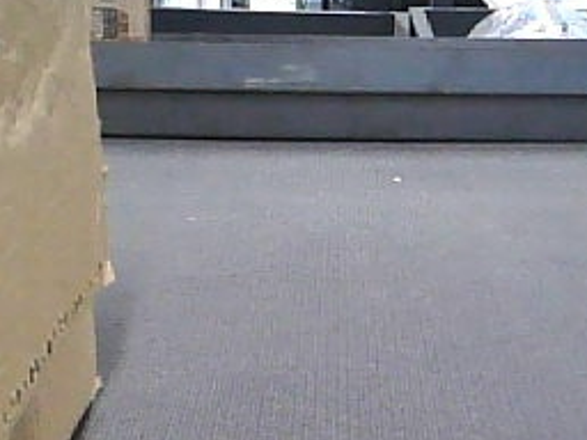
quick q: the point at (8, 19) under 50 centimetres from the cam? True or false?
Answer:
true
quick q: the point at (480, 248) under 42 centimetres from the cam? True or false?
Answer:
false
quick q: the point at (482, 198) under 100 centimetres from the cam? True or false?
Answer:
true
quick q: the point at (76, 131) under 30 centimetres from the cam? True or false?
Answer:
false
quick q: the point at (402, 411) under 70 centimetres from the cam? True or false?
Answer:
true
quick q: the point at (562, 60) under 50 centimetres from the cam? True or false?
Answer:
false
